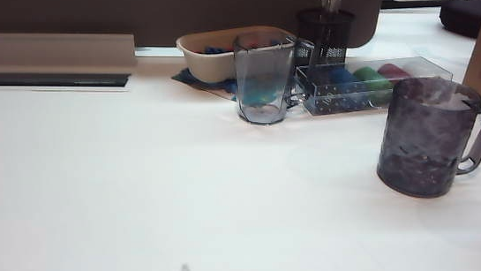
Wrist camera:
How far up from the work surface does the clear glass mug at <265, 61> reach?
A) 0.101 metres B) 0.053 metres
A

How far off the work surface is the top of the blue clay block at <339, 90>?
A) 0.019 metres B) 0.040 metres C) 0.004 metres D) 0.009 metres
B

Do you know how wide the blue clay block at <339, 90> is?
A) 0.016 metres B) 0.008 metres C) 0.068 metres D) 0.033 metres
C

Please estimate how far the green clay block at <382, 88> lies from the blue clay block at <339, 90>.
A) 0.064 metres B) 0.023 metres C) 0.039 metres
A

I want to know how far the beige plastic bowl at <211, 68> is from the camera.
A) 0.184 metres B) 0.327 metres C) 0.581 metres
C

